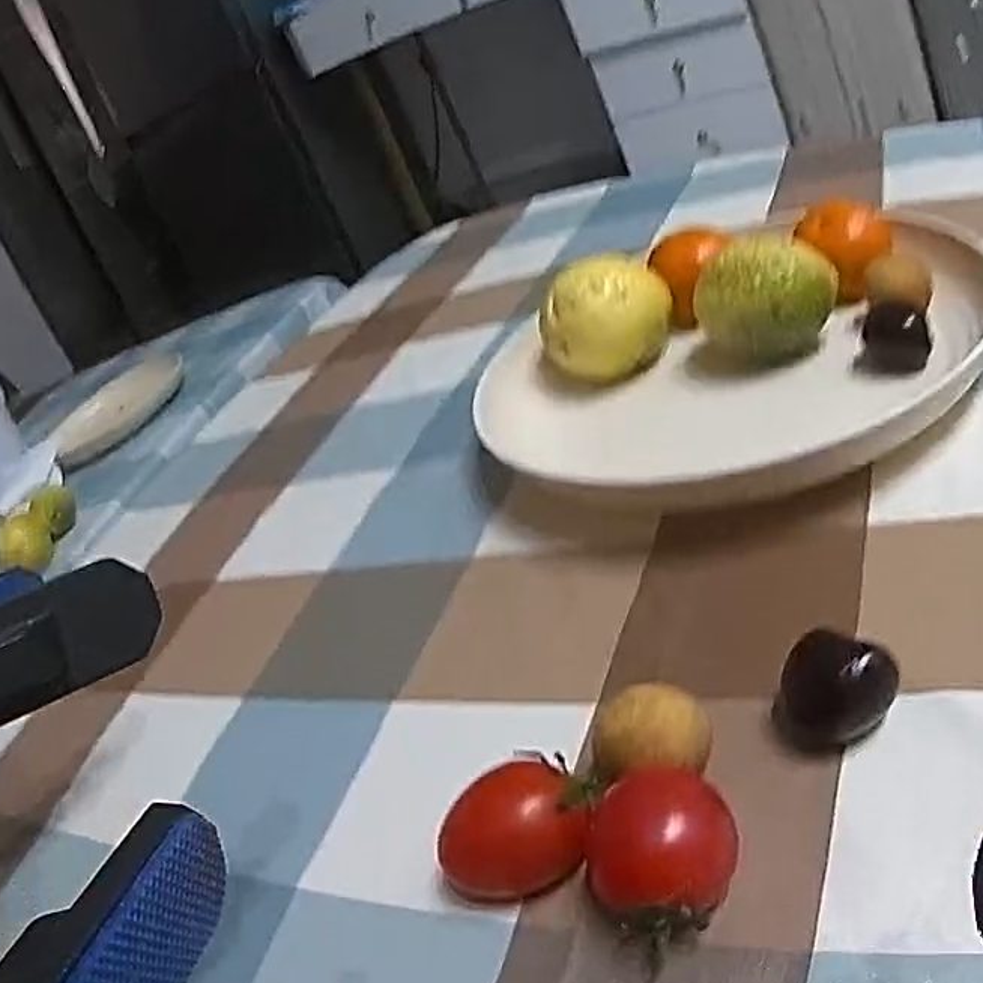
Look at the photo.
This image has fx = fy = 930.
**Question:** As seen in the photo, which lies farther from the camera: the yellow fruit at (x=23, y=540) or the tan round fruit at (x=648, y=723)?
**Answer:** I'd go with the yellow fruit.

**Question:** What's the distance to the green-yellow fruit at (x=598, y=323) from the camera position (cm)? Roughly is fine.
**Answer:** 34 cm.

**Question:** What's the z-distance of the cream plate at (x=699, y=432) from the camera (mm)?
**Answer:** I'd estimate 315 mm.

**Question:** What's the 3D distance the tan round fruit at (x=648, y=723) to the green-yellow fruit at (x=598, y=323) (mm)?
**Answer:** Close to 188 mm.

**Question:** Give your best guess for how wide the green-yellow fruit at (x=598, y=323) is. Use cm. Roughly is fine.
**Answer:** It's about 5 cm across.

